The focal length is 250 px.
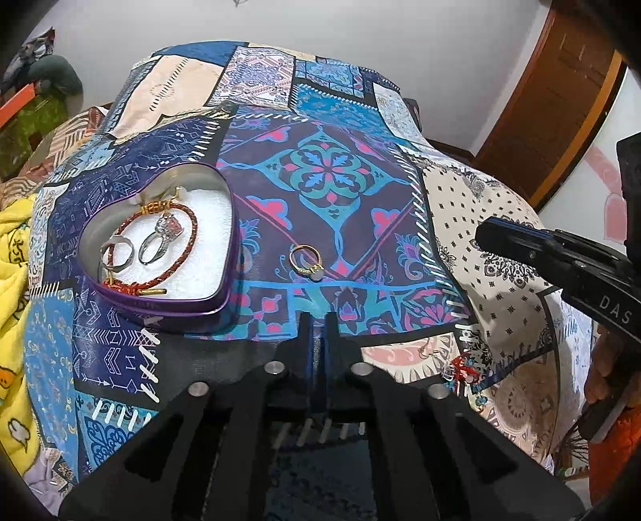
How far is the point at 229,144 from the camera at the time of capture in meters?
0.190

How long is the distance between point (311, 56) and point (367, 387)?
0.812m

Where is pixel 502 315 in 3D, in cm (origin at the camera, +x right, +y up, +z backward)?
(16.4, -5.2, -17.5)

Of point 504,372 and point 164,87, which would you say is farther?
point 164,87

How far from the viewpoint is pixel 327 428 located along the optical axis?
9.4 cm

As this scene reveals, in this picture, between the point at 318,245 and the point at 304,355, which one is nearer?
the point at 304,355

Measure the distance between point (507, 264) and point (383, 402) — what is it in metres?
0.231

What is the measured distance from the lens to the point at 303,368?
79 mm

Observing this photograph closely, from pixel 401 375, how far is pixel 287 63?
678 mm

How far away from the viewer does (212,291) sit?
94 mm

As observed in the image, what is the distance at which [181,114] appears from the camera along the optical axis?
33.1cm

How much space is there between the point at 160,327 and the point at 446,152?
2.244 meters

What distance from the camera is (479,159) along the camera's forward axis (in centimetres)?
170.5

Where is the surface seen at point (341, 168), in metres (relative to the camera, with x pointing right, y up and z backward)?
(0.018, 0.078, -0.202)

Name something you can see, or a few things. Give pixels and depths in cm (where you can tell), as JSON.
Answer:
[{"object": "wooden door", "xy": [552, 108]}, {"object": "gold ring", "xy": [306, 261]}, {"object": "purple heart-shaped tin", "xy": [224, 308], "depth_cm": 10.1}, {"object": "red braided bracelet", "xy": [192, 216]}]

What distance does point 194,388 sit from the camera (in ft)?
0.200

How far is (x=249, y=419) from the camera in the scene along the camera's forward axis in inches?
2.08

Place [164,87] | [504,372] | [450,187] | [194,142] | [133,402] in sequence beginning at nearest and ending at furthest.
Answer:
[133,402] → [504,372] → [194,142] → [450,187] → [164,87]
